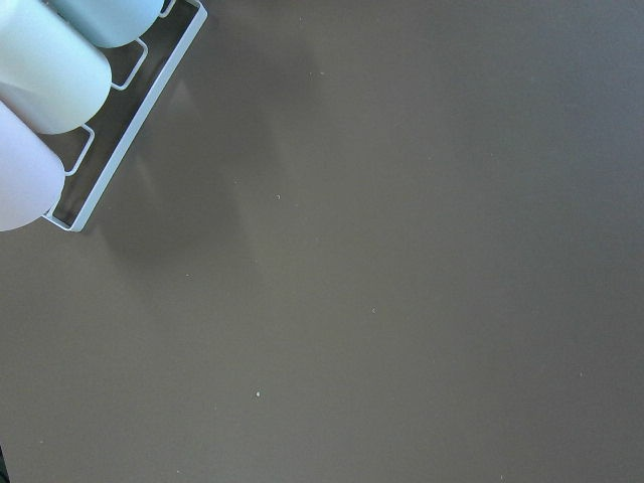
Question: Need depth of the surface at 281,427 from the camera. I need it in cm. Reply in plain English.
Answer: 38.4 cm, roughly.

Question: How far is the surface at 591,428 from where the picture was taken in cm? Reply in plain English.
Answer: Roughly 36.0 cm from the viewpoint.

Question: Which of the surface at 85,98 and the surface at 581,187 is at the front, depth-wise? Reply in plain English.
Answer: It's the surface at 85,98.

